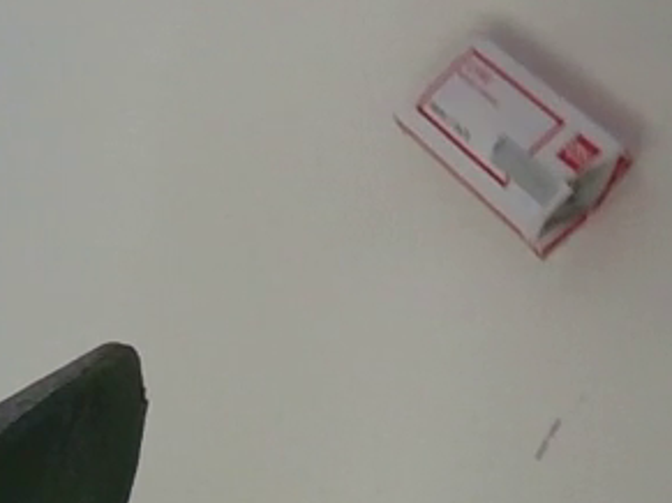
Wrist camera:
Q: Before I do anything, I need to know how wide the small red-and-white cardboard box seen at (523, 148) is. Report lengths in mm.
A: 39 millimetres.
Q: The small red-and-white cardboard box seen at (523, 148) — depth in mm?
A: 296 millimetres.
